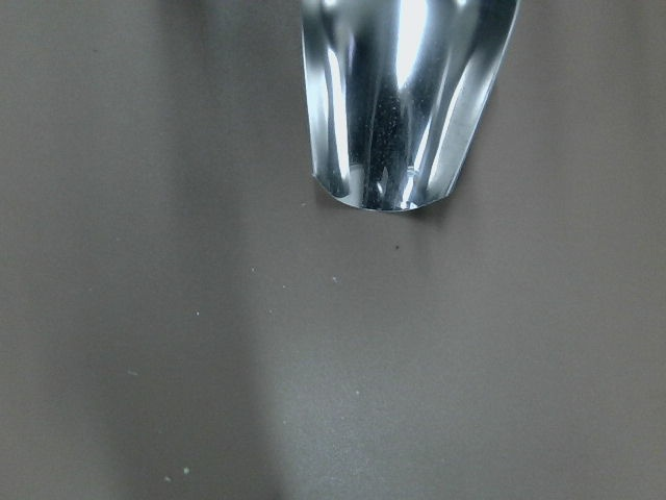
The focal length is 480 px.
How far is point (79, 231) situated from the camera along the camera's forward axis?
0.833 feet

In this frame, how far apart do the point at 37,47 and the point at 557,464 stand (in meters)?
0.360

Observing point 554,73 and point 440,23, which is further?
point 554,73

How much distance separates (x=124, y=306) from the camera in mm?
258

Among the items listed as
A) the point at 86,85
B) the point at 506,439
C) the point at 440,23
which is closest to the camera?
the point at 440,23

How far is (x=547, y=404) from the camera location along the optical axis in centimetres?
27.0

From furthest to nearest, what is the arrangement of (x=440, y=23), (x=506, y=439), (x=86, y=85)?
(x=506, y=439) > (x=86, y=85) > (x=440, y=23)

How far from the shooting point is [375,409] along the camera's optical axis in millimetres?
266

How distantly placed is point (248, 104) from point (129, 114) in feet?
0.202

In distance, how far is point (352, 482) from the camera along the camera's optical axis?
0.269 m

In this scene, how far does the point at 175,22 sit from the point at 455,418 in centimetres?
26.0

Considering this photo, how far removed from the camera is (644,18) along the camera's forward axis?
0.257 metres

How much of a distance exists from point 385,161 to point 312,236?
0.055 meters

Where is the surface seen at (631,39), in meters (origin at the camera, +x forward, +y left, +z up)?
(0.257, -0.159, 0.112)

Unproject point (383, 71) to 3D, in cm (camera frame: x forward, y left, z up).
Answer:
(23.1, -2.4, 8.5)

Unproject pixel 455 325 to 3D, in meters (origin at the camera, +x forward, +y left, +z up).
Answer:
(0.265, -0.067, -0.042)

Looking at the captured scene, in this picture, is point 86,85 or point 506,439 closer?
point 86,85

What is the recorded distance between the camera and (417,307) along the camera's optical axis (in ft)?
0.864

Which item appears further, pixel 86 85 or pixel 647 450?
pixel 647 450

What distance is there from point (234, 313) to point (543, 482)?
19.9cm

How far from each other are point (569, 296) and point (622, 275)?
1.25 inches

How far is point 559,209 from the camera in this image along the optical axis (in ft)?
0.860

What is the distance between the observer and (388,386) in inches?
10.47
